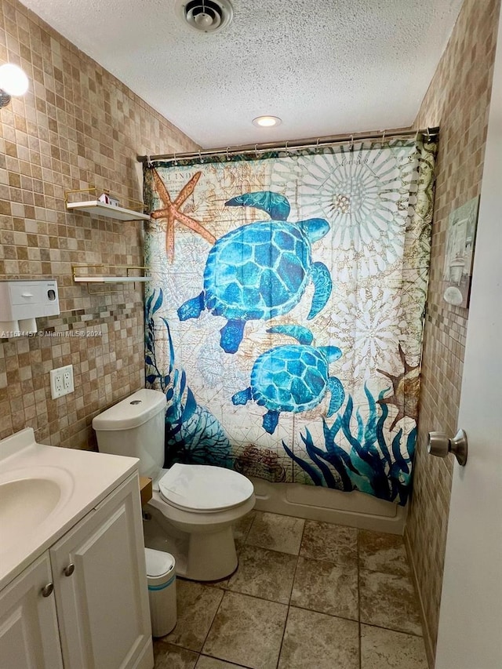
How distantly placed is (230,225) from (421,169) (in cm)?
94

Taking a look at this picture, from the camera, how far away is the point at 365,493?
6.73 feet

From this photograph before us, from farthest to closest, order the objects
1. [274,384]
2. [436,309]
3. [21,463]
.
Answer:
[274,384]
[436,309]
[21,463]

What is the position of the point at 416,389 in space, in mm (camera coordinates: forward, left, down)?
(1816, -833, 276)

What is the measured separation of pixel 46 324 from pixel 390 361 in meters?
1.57

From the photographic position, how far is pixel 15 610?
801 millimetres

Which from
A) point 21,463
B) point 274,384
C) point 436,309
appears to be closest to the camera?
point 21,463

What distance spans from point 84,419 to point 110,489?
654 millimetres

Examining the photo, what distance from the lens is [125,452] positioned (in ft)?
5.57

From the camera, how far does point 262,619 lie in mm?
1569

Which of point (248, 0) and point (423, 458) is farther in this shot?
point (423, 458)

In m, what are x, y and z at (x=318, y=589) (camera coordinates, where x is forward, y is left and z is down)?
(1.71, -0.32, 1.20)

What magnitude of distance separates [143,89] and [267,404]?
1787 mm

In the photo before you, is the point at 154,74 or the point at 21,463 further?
the point at 154,74

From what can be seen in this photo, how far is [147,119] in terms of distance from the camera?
2.03 m

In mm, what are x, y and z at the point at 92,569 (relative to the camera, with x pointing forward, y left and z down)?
(1030, 450, 668)

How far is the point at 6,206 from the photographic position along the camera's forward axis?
1.25 m

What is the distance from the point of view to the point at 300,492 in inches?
85.3

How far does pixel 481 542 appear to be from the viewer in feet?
2.16

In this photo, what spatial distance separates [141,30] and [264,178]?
2.51 feet

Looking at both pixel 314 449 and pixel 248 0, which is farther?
pixel 314 449

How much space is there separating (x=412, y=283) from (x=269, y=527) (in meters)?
1.57

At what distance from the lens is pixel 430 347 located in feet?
5.44
